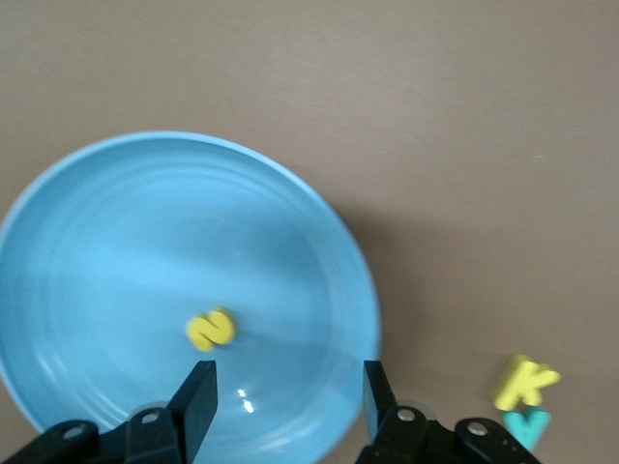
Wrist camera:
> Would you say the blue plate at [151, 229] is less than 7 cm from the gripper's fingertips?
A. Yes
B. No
B.
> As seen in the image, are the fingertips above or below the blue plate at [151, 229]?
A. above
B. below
B.
